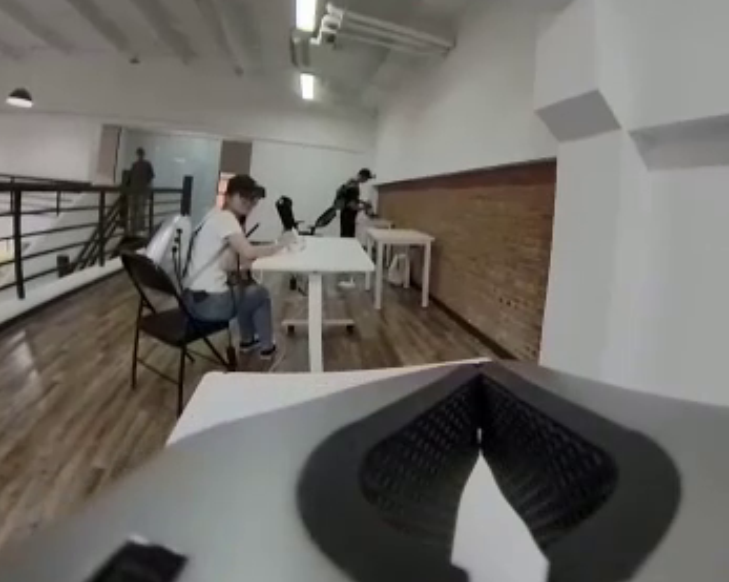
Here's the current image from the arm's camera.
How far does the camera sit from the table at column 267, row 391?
57 cm
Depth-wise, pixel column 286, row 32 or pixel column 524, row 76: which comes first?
pixel column 524, row 76
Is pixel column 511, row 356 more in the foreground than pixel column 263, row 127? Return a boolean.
true
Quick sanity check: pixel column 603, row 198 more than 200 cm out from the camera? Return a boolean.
false
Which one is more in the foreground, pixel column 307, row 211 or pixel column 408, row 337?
pixel column 408, row 337
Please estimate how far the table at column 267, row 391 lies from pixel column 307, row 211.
369 cm
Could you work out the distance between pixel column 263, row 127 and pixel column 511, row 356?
379 cm
